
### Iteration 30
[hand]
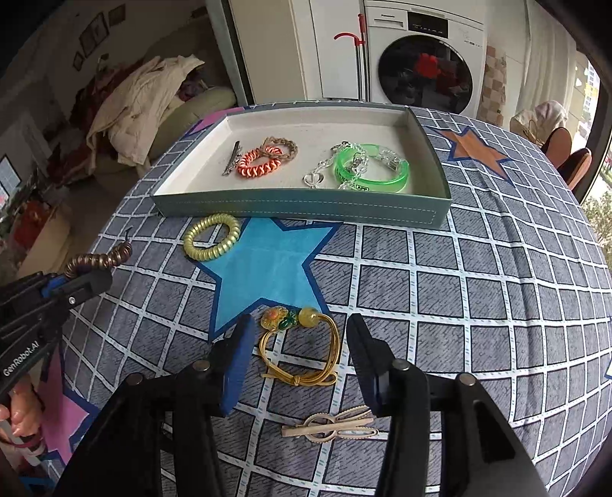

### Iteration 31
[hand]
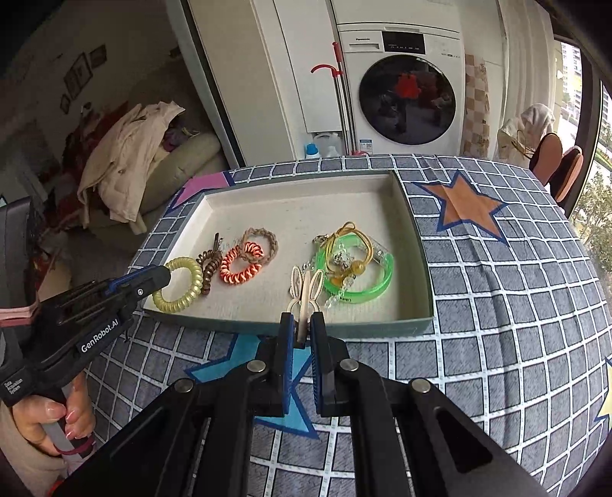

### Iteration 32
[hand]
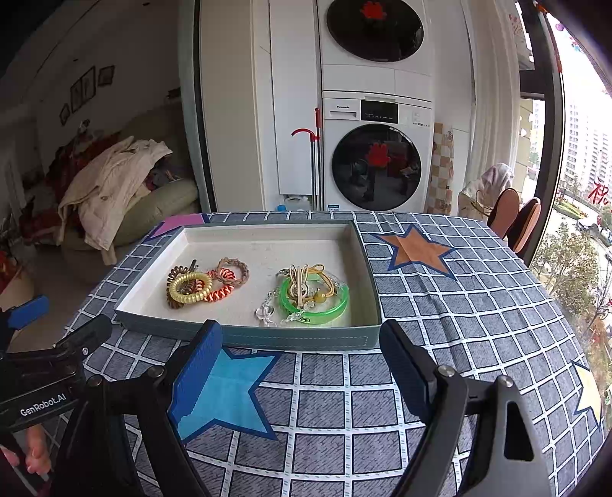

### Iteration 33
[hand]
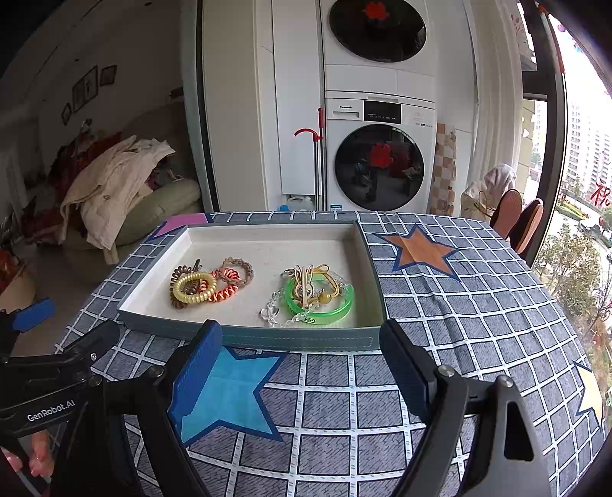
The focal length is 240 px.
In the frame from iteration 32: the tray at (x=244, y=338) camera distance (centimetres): 20
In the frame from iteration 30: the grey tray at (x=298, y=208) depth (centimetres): 19
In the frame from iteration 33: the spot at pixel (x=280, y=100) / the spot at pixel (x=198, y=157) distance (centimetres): 53
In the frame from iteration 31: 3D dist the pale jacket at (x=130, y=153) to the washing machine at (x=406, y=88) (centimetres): 131
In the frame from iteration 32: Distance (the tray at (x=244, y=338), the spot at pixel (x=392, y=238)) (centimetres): 29
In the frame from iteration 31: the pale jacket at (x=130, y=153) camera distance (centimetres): 78
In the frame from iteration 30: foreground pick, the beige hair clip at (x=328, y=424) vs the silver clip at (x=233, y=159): beige hair clip
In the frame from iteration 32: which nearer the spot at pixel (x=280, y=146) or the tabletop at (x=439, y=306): tabletop at (x=439, y=306)
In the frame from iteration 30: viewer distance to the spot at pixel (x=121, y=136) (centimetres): 72
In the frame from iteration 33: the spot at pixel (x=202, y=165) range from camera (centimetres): 103
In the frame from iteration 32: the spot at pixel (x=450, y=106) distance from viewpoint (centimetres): 95
